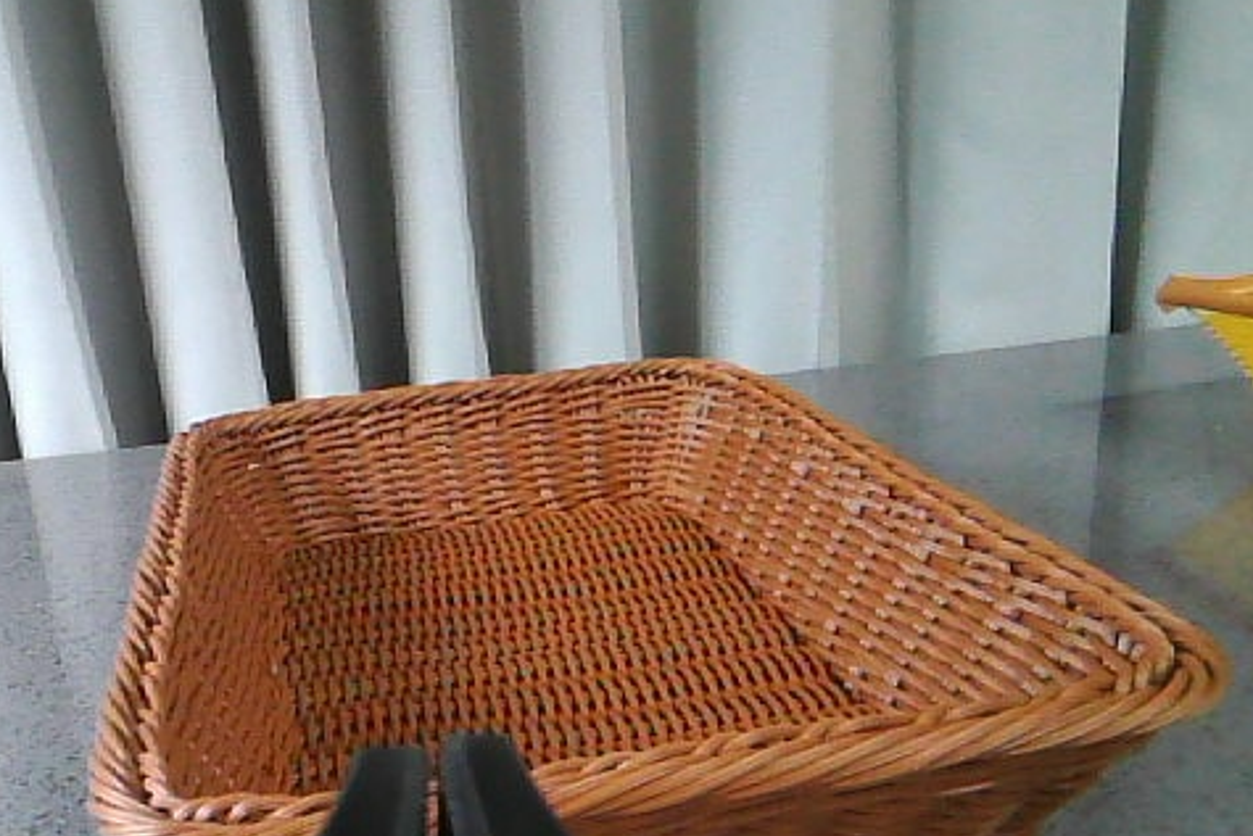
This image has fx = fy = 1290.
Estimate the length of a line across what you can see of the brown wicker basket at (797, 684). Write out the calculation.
Actual size ~ 25.3 cm
Edges: (131, 614), (1212, 700)
Size in the image = sqrt((1212 - 131)**2 + (700 - 614)**2) = 1084 px
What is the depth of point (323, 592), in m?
0.49
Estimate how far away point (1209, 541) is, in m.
0.49
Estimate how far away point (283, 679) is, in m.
0.42
